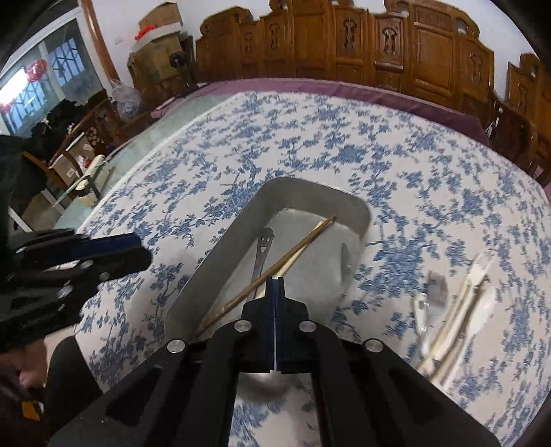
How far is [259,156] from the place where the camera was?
0.36 meters

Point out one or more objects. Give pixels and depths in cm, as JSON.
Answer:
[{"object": "metal fork", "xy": [435, 285], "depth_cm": 18.1}]

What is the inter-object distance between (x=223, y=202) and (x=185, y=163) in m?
0.18

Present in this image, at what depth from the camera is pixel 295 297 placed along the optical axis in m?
0.21

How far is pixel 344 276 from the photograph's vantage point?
0.21 metres

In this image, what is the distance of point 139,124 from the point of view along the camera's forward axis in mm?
1324

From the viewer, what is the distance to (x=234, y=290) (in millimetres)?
224

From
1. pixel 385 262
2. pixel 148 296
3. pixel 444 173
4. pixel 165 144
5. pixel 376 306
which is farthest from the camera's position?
pixel 165 144

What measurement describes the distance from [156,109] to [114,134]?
1.333 feet

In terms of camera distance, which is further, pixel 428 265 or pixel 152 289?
pixel 152 289

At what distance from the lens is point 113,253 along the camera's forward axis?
0.352 feet

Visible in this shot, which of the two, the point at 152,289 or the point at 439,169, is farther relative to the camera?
the point at 439,169

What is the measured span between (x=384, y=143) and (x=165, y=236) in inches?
16.22

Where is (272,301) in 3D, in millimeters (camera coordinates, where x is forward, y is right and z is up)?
(99, -1, -33)

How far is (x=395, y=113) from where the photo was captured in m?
0.41

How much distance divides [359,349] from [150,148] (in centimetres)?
66.3

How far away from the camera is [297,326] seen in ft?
0.27

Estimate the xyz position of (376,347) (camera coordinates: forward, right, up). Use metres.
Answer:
(0.065, 0.038, -0.043)
